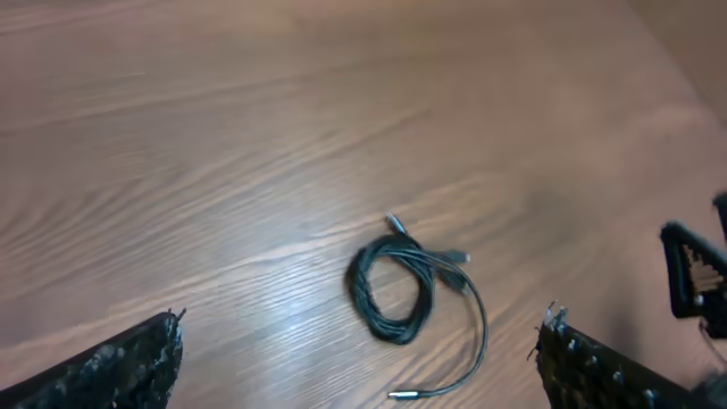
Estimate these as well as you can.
Pixel (704, 248) and pixel (94, 189): how much farther off is the second one? Round it. Don't use digits.
=> Seven centimetres
Pixel (218, 369) and pixel (361, 317): how much farther off is the second one? Round it. Don't use digits.
=> Six centimetres
Pixel (22, 241) and pixel (705, 26): how much farther off is the second one? Round it. Don't use digits.
=> Thirty-seven centimetres
Please report the distance between the lens and pixel (31, 322). Round it. Don't use digits.
=> Thirty-two centimetres
How far is pixel (704, 248) located from pixel (218, 369)? Round it. Don't use digits.
=> Forty-four centimetres
